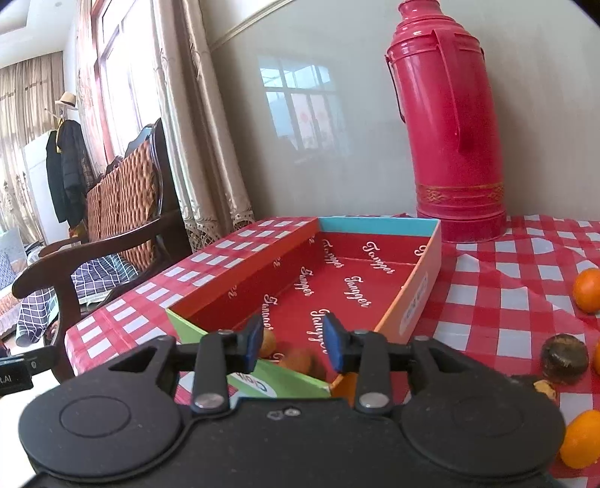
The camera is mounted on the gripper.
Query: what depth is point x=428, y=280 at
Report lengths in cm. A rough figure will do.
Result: 23 centimeters
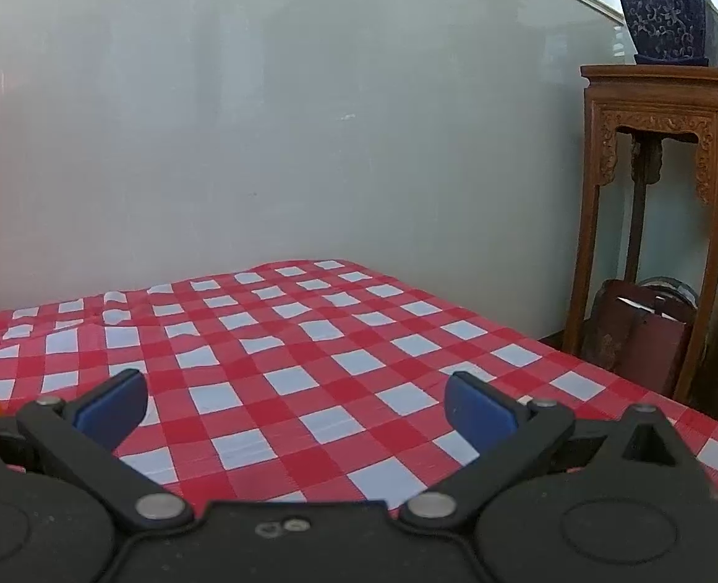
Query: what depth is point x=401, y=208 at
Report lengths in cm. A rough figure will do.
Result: 69 centimeters
